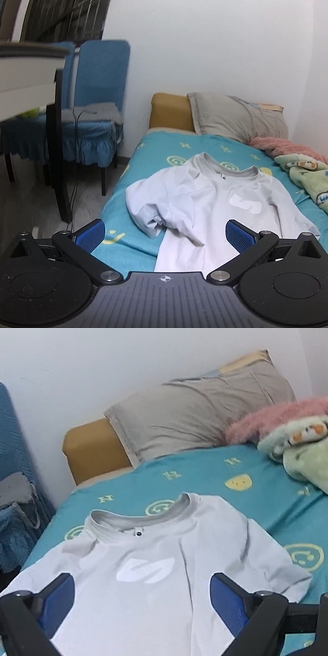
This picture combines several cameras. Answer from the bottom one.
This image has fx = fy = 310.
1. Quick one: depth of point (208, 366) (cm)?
Close to 121.0cm.
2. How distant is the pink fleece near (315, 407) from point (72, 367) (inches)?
roughly 37.7in
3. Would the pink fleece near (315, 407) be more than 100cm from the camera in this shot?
No
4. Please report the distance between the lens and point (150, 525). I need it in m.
Point (150, 525) sits about 0.646m away.
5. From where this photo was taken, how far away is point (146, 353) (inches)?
About 46.8in from the camera.
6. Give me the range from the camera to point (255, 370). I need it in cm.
Depth: 109.7cm.
